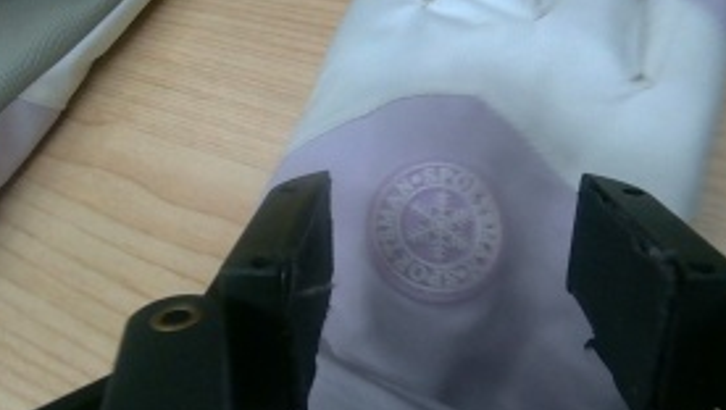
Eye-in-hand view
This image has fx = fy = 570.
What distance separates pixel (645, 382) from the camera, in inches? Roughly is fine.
The camera is separated from pixel (645, 382) by 3 inches.

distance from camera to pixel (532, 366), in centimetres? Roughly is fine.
Pixel (532, 366) is at a depth of 11 centimetres.

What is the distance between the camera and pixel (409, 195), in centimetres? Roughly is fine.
From the viewpoint of this photo, pixel (409, 195) is 14 centimetres away.

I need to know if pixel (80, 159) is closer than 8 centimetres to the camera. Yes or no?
no

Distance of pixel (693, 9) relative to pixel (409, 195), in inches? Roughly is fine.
Measured point to point, pixel (409, 195) and pixel (693, 9) are 4 inches apart.

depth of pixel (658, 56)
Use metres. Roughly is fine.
Seen from the camera, pixel (658, 56) lies at a depth of 0.15 metres.

